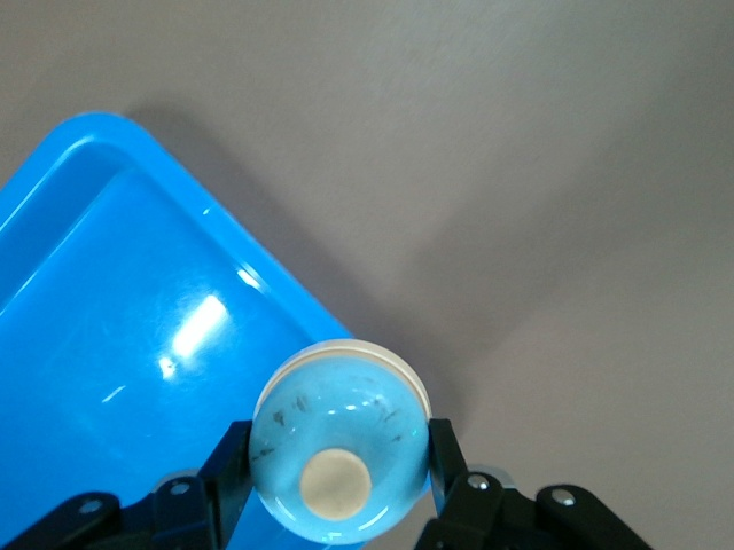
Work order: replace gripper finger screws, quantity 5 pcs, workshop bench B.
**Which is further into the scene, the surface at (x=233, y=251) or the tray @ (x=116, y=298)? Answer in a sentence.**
Between the surface at (x=233, y=251) and the tray @ (x=116, y=298), the greater distance from the camera belongs to the tray @ (x=116, y=298).

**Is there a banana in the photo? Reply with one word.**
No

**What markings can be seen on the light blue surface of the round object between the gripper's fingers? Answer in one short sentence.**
It has a few small dark smudges or scuffs.

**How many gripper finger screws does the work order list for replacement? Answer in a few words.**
5 pcs

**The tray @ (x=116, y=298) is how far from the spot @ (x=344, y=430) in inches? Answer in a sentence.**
The spot @ (x=344, y=430) and the tray @ (x=116, y=298) are 7.5in apart.

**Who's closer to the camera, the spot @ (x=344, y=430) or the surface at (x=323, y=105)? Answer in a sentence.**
Looking at the spot @ (x=344, y=430) and the surface at (x=323, y=105), what sits nearer the lens is the spot @ (x=344, y=430).

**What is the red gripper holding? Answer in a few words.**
The gripper is black, not red; it holds a round light blue object.

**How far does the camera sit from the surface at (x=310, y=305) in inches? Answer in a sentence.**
The z-distance from the camera to the surface at (x=310, y=305) is 8.8in.

